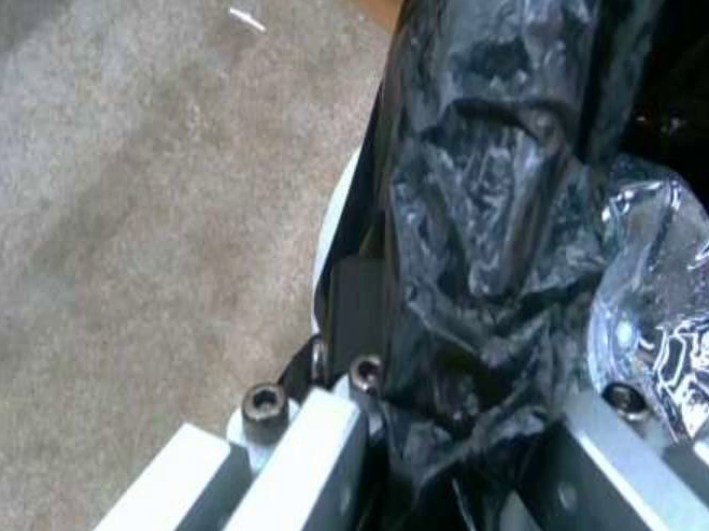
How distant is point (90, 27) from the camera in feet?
1.99

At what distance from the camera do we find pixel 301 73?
0.68 m

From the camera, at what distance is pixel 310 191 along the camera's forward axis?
24.62 inches

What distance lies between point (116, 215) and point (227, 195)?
0.378ft

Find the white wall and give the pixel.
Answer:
(331, 229)

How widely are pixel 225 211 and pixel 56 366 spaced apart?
7.87 inches

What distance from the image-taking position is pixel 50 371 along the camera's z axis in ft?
1.55

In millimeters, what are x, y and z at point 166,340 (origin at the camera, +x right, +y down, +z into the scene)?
(-184, 55, 513)

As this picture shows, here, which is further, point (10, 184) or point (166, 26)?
point (166, 26)

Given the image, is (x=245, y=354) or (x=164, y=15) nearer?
(x=245, y=354)

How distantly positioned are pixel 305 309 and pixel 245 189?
125mm

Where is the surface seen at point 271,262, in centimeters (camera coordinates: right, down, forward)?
(-9.1, -0.2, 57.7)

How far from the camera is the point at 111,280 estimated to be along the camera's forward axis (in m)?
0.52

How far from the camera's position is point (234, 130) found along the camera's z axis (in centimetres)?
61.9

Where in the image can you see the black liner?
[490,186]

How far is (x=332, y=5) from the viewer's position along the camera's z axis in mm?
743

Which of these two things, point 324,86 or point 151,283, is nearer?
point 151,283

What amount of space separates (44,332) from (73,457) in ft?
0.30

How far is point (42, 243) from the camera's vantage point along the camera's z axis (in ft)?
1.66
